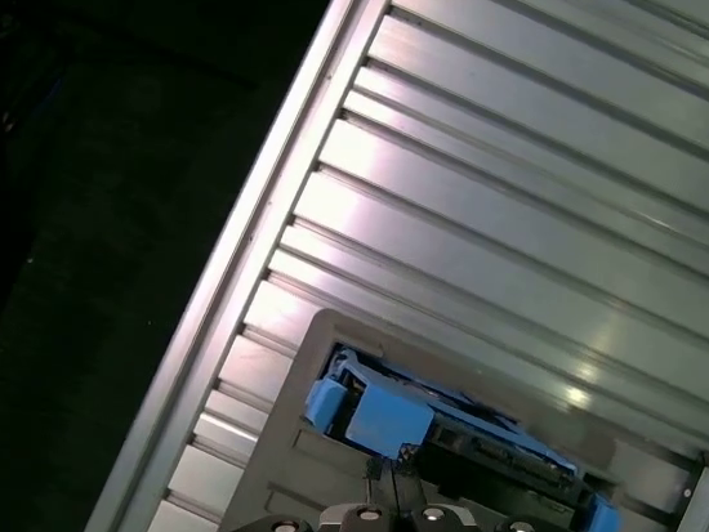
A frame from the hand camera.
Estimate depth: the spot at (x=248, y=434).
Around 334 mm.

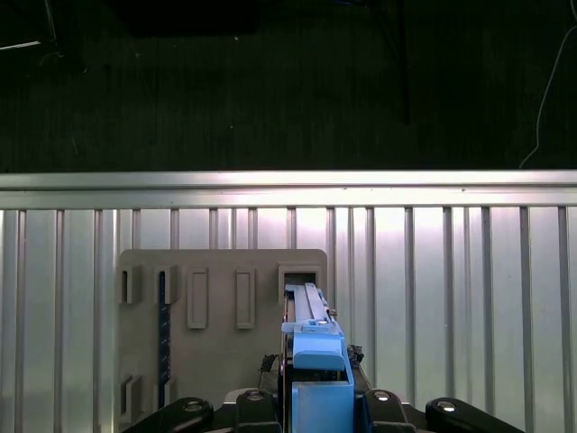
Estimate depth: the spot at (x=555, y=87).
Around 1206 mm.

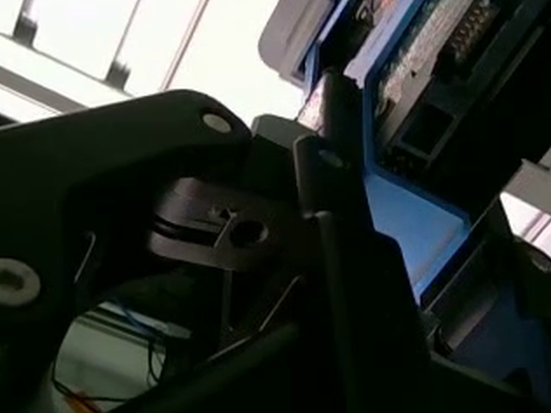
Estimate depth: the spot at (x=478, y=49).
Around 119 mm.

